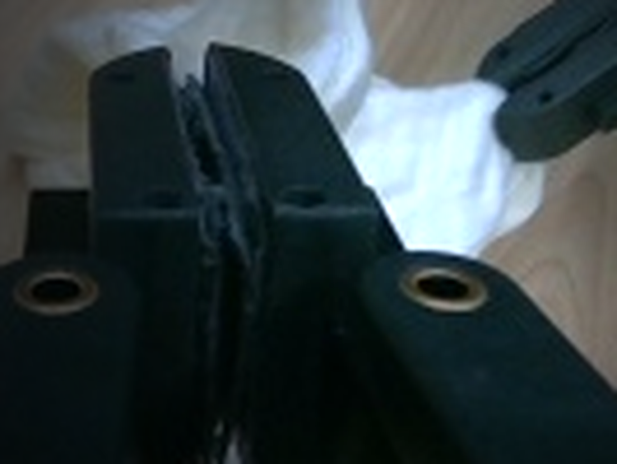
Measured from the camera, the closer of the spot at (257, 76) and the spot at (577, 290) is the spot at (257, 76).
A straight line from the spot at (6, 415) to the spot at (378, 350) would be 2.7 cm long.
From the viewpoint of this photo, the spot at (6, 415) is 6.2 cm away.
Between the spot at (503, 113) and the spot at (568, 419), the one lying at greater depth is the spot at (503, 113).
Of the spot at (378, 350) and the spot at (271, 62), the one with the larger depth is the spot at (271, 62).
